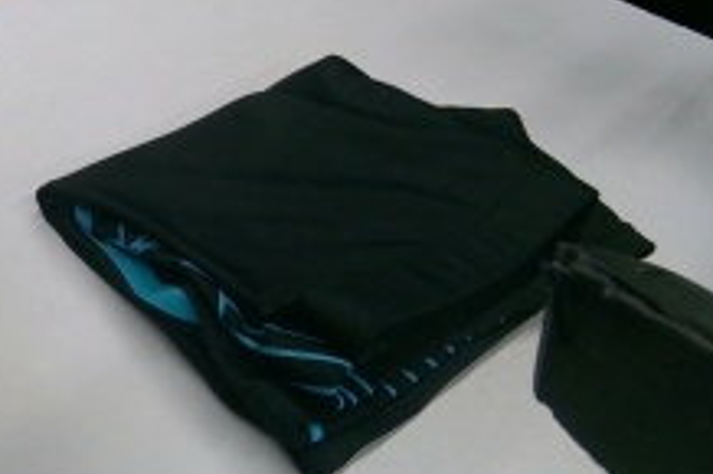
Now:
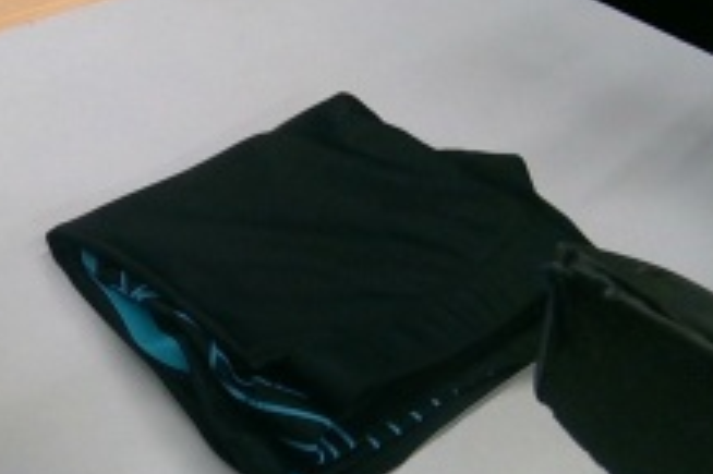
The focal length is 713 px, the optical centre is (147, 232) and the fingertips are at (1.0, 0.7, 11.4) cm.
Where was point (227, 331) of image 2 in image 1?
[236, 278]
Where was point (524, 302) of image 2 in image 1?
[533, 246]
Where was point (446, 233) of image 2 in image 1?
[449, 182]
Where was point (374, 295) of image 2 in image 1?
[382, 242]
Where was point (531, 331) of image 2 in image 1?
[538, 284]
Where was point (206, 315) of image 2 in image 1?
[213, 263]
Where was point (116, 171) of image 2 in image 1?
[106, 130]
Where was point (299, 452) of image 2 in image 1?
[317, 397]
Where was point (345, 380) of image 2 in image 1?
[361, 321]
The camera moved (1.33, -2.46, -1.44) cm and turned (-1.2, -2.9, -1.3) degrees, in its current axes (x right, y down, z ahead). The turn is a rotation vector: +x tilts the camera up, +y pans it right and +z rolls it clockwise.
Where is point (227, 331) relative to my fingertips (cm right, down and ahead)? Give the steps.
Same point in image 1: (236, 278)
Lens distortion: small
Corrected for the turn = (236, 278) rotated by (1.2, 2.9, 1.3) degrees = (272, 266)
Parallax in y = 266 - 331 = -65 px
Pixels from centre = 266 - 232 = 34 px
Depth = (focal length * move down - pixels from centre * move ahead) / parallax = (713 * (-2.46) - 34 * (-1.44)) / (-65) = (-1753.98 - (-48.96)) / (-65) = -1705.02 / (-65) = 26.2 cm
Right of the camera = (x - centre x) * depth / focal length = (227 - 147) * 26.2 / 713 = 2.9 cm
Down from the camera = (y - centre y) * depth / focal length = (331 - 232) * 26.2 / 713 = 3.6 cm
From the fingertips = (right, down, depth) - fingertips = (2.9, 3.6, 26.2) - (1.0, 0.7, 11.4) = (1.9, 2.9, 14.8) cm
Would the fingertips close on that exact spot? no
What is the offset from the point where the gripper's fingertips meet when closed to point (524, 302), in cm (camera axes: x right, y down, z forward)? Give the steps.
Same point in image 1: (533, 246)
Lens distortion: small
Corrected for the turn = (533, 246) rotated by (1.2, 2.9, 1.3) degrees = (581, 241)
Parallax in y = 241 - 302 = -61 px
Pixels from centre = 241 - 232 = 9 px
Depth = (focal length * move down - pixels from centre * move ahead) / parallax = (713 * (-2.46) - 9 * (-1.44)) / (-61) = (-1753.98 - (-12.96)) / (-61) = -1741.02 / (-61) = 28.5 cm
Right of the camera = (x - centre x) * depth / focal length = (524 - 147) * 28.5 / 713 = 15.1 cm
Down from the camera = (y - centre y) * depth / focal length = (302 - 232) * 28.5 / 713 = 2.8 cm
From the fingertips = (right, down, depth) - fingertips = (15.1, 2.8, 28.5) - (1.0, 0.7, 11.4) = (14.1, 2.1, 17.1) cm
Would the fingertips close on that exact spot? no
